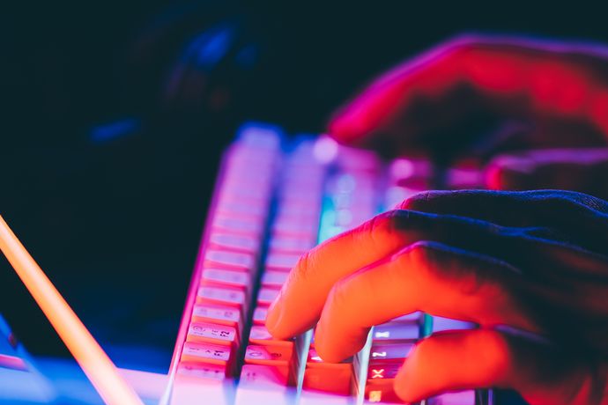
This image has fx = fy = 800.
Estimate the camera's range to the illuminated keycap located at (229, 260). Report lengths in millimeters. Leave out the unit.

282

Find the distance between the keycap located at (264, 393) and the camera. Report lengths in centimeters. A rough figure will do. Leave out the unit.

24

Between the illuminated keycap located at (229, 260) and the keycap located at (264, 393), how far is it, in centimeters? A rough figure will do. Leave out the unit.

6

